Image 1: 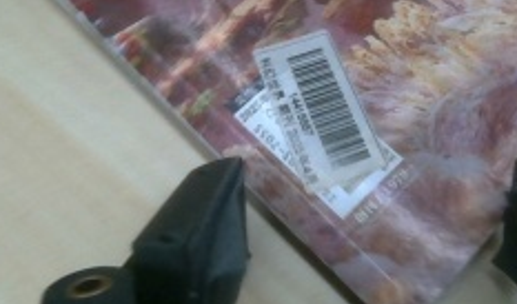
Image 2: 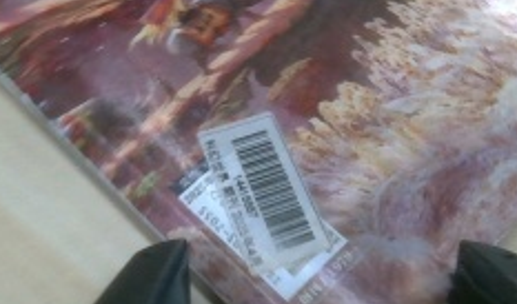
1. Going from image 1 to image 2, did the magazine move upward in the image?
No
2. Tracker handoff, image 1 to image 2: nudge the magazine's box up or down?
Down
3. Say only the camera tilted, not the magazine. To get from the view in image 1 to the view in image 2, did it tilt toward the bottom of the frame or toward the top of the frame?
Toward the top of the frame
